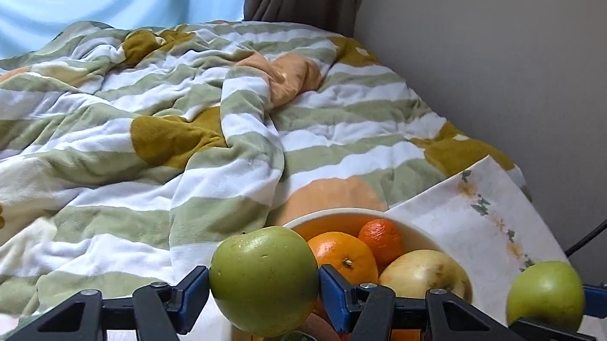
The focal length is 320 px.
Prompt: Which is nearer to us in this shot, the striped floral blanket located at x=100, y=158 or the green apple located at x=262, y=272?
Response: The green apple.

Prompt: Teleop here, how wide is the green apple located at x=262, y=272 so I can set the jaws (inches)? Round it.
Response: 2 inches.

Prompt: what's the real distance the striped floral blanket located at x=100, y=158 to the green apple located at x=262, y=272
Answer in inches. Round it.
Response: 18 inches.

